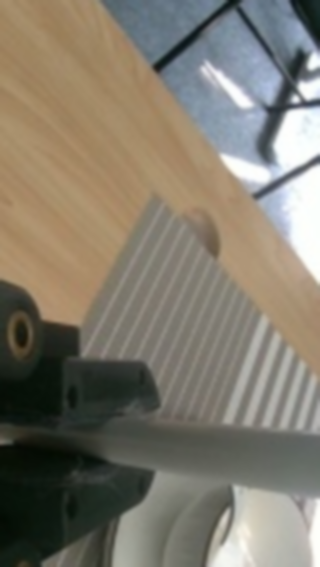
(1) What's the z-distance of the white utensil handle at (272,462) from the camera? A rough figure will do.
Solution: ~68 mm
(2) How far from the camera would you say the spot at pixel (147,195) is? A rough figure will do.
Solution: ~446 mm
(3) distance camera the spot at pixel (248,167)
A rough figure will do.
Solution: ~1651 mm
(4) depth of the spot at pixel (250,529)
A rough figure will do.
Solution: ~373 mm
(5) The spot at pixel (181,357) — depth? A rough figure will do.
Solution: ~432 mm
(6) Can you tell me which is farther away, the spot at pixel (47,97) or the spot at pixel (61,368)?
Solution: the spot at pixel (47,97)
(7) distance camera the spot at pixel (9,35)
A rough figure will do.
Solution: ~389 mm
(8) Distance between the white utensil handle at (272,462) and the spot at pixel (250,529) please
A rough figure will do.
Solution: ~342 mm
